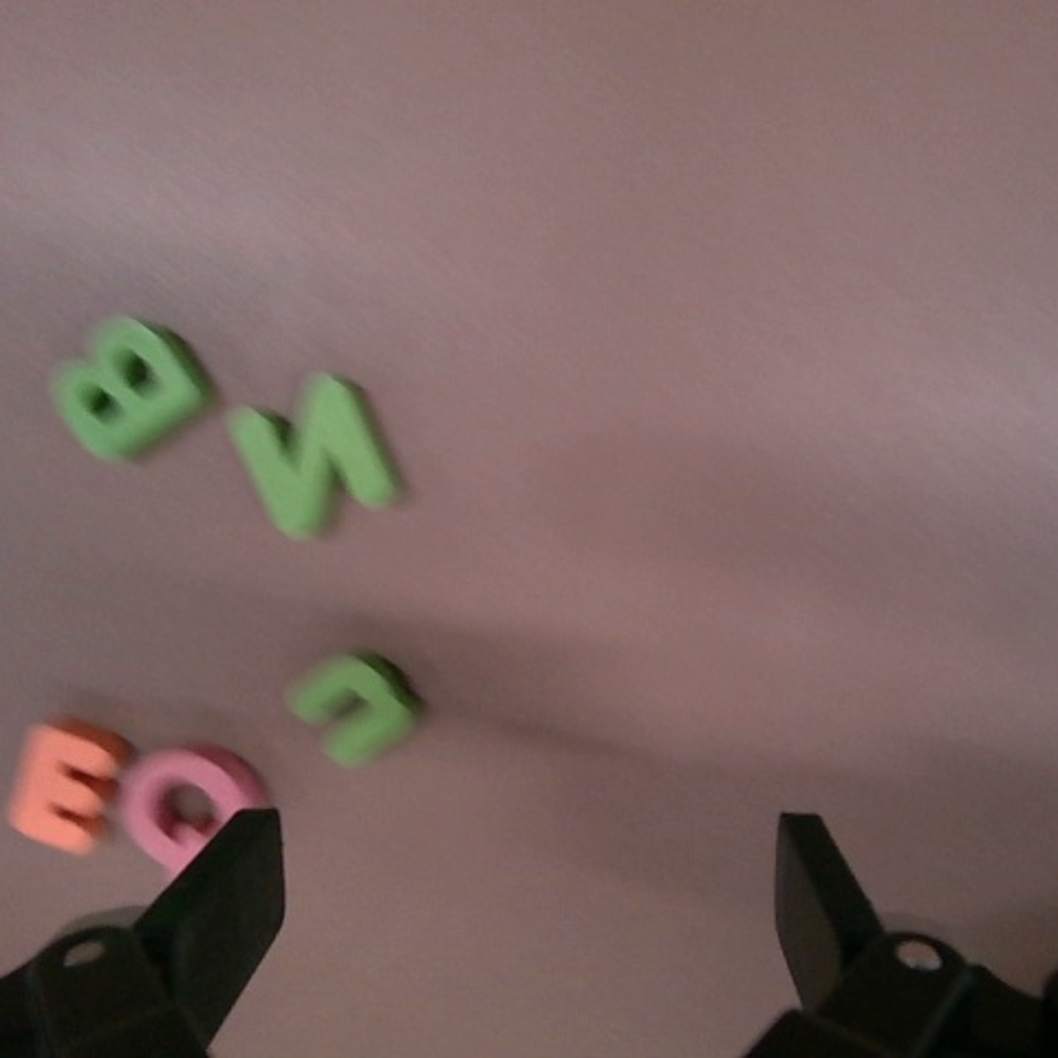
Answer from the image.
Operator: Bucketing x into two bins where bin 0 is the right half, which does the orange letter at (73, 759) fall in, column 1 or column 0?
Robot: Column 1.
Operator: Were the photo reflected across its horizontal midline, where would the small green letter at (137, 386) end up, right or left?
Robot: Left.
Operator: Assuming grippers parked at each side edge of the image and the closer one picks things up, will the left gripper pick up the small green letter at (137, 386)?
Robot: Yes.
